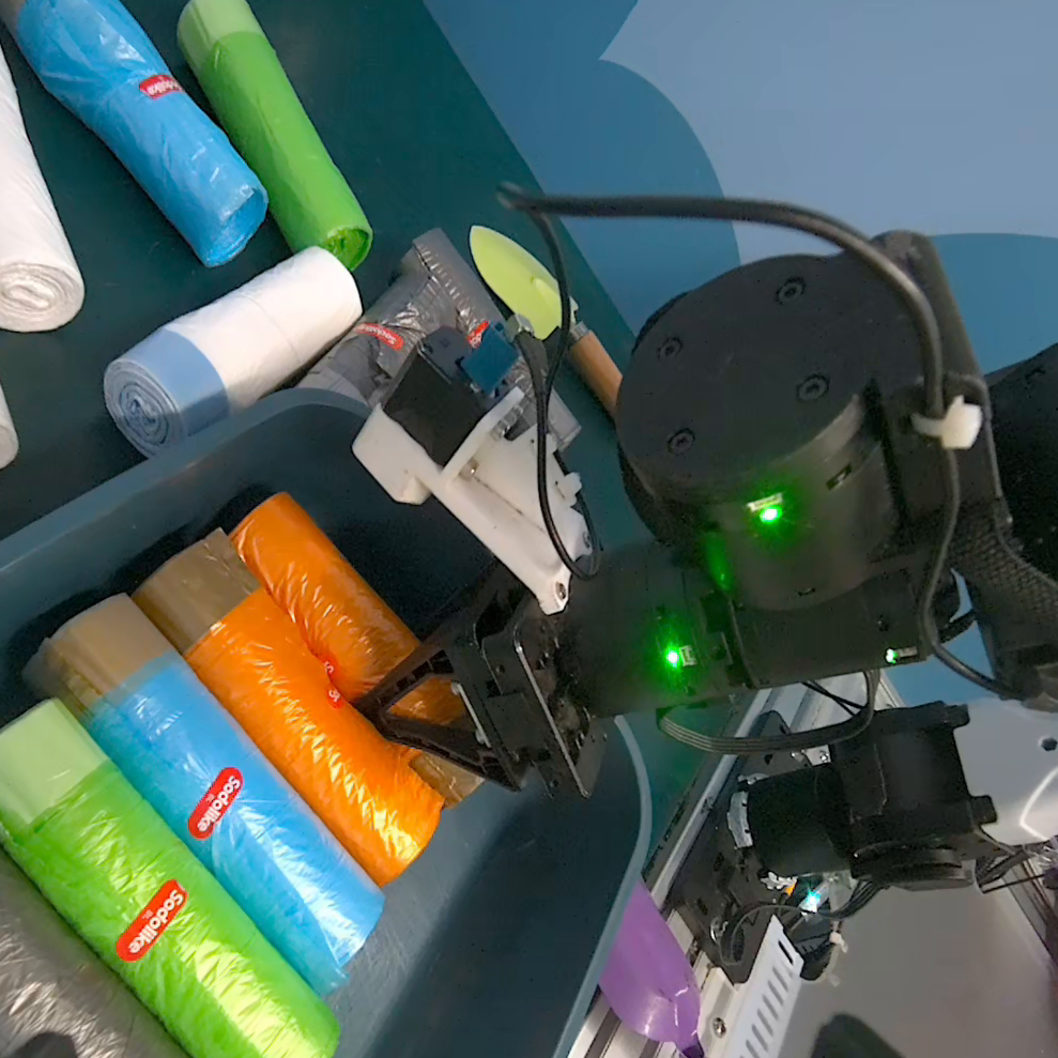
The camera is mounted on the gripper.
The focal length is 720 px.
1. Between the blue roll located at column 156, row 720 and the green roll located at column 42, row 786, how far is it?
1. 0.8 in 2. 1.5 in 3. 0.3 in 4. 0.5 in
2.
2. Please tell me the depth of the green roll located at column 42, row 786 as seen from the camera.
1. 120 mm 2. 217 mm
2.
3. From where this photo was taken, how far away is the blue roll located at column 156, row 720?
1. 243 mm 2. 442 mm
1.
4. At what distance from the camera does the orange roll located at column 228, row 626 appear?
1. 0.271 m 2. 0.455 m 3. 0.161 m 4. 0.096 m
1.
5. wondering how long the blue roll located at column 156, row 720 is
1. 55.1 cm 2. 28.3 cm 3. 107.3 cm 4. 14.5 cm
4.
